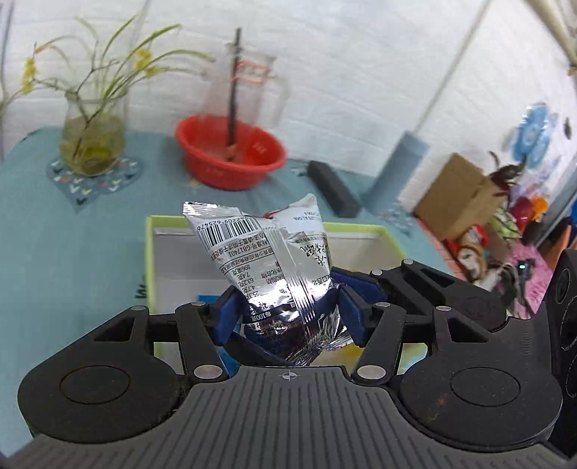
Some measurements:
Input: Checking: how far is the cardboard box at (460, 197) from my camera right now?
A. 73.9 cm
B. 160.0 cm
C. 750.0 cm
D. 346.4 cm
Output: A
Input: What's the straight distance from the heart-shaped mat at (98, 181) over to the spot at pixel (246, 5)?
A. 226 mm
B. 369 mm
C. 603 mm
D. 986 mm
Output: B
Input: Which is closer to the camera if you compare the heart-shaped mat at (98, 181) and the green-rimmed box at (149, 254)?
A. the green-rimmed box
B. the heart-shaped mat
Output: A
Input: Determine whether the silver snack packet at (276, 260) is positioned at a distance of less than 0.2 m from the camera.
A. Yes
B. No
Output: A
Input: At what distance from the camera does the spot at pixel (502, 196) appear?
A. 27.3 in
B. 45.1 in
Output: A
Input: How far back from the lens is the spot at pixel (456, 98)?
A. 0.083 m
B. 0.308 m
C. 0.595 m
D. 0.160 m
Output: C
